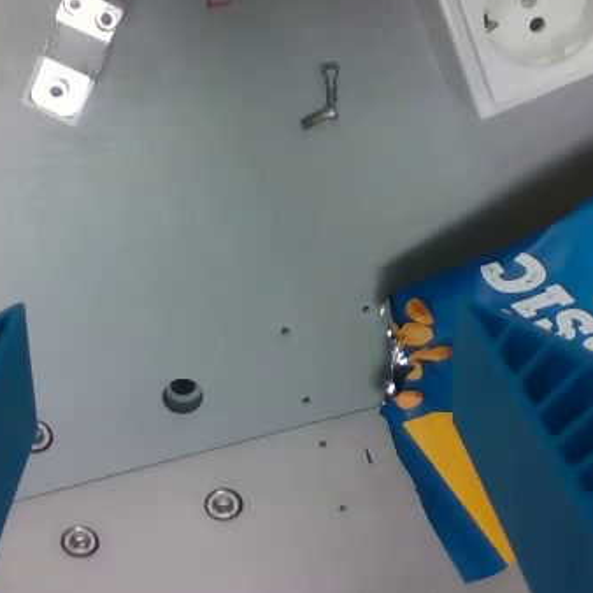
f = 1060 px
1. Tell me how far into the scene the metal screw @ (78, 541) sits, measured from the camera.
Roughly 0.508 m from the viewpoint.
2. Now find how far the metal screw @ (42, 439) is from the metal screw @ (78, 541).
It's about 0.059 m.
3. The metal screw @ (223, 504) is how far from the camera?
The camera is 0.501 m from the metal screw @ (223, 504).
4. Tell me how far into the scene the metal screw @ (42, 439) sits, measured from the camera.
The camera is 0.484 m from the metal screw @ (42, 439).
